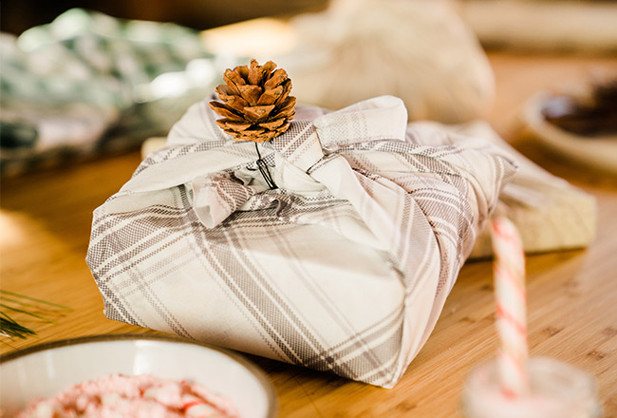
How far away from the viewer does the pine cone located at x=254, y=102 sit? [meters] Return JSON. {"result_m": 0.521}
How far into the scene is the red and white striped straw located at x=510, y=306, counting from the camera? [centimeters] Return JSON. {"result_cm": 39.0}
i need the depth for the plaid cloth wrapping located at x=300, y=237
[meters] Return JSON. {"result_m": 0.524}
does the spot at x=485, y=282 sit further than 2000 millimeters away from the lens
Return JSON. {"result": false}
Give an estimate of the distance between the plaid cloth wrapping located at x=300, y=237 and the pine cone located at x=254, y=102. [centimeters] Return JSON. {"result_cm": 7.4}
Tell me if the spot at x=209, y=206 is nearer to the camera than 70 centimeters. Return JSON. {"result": true}
